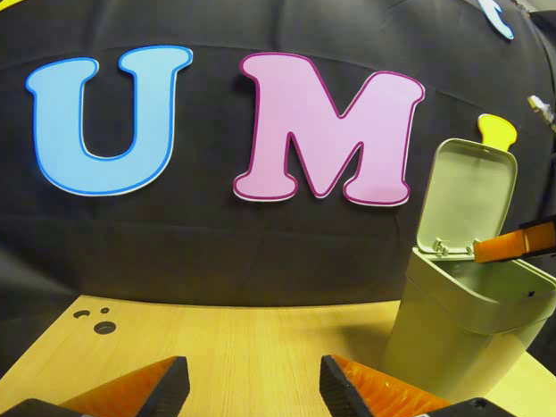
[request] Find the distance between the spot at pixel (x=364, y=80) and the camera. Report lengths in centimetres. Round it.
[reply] The camera is 48 centimetres from the spot at pixel (x=364, y=80).
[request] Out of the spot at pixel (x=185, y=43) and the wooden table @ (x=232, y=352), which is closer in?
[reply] It's the spot at pixel (x=185, y=43).
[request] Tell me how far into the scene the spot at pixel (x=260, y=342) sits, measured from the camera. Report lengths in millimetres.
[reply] Close to 522 millimetres.
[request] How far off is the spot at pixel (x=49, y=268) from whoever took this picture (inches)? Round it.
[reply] I'd say 19 inches.
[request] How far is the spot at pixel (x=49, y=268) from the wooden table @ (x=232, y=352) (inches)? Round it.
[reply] Just about 19 inches.
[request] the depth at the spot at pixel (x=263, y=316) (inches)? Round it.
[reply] 24 inches or so.
